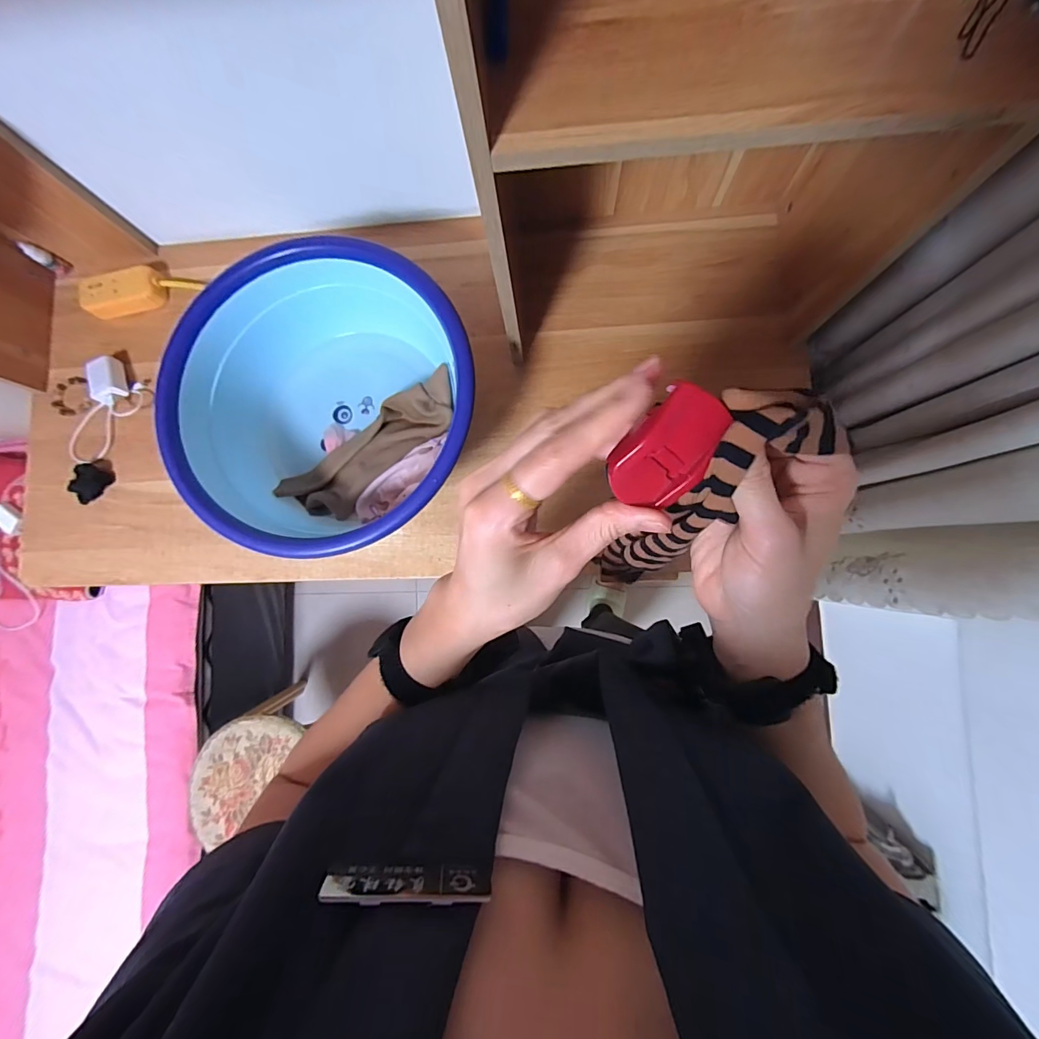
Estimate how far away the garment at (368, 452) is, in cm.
64.3
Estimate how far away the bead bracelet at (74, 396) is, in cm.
72.2
